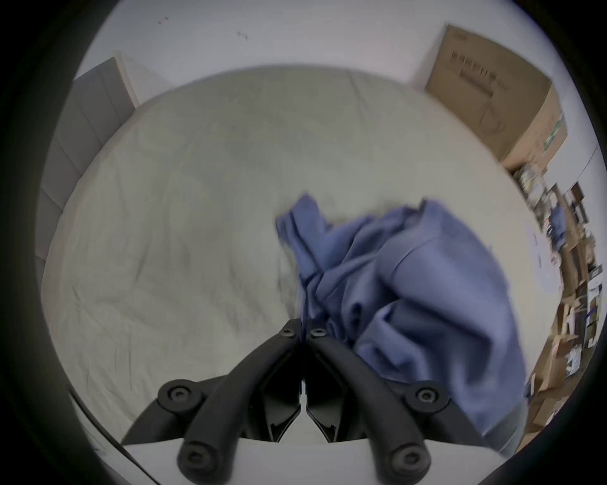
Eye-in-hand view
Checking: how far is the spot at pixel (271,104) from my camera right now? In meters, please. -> 0.290 meters
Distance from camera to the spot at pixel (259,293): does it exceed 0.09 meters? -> yes
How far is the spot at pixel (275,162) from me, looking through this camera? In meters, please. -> 0.213 meters
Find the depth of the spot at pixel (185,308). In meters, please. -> 0.137 meters
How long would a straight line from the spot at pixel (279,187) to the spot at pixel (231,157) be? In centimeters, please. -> 9.4 centimeters
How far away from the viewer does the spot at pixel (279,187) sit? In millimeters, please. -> 196 millimeters
